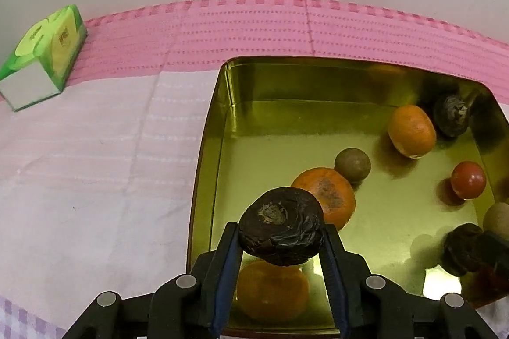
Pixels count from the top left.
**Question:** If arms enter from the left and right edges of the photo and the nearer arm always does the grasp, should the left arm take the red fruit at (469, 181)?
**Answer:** No

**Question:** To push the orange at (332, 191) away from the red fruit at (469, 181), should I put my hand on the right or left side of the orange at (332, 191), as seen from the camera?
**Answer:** Right

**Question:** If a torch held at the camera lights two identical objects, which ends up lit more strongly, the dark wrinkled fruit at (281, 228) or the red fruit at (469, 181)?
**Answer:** The dark wrinkled fruit

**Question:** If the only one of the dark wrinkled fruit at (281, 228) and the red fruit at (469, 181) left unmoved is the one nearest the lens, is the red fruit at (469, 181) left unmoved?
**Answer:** No

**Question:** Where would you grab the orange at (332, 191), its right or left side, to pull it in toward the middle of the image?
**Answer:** Left

